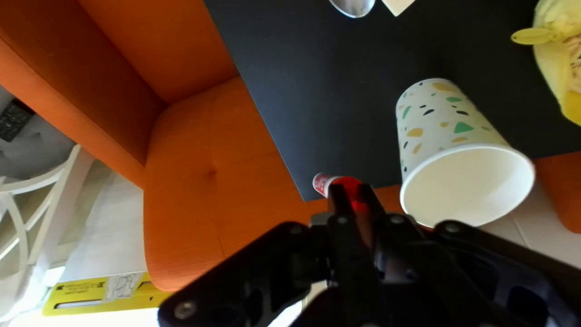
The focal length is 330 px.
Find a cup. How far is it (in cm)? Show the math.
Position in the image: (466, 175)
Edge pixels: (395, 113), (498, 217)
Size in the image = √((498 − 395)² + (217 − 113)²) = 146 px
Actual size ≈ 11.7 cm
Distance = focal length × actual size / size in the image = 330 × 11.7 / 146 = 26.4 cm
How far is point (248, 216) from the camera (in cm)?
60.4
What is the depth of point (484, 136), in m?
0.216
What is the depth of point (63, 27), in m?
0.628
